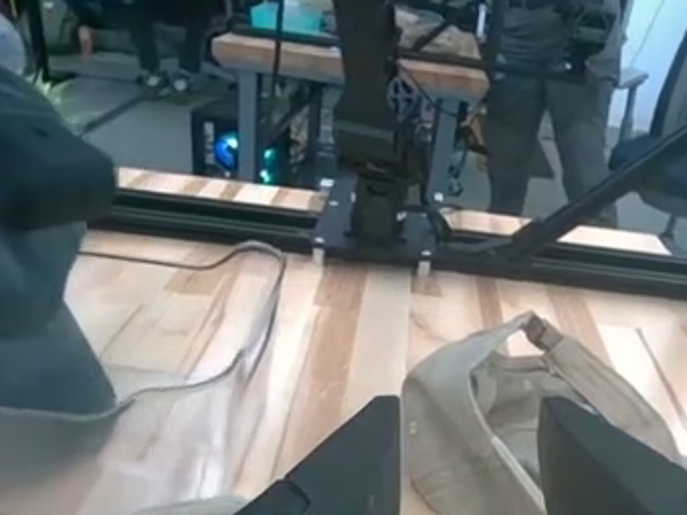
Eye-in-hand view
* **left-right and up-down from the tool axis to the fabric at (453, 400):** right: 11 mm and down: 119 mm
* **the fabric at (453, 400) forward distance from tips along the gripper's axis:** 241 mm
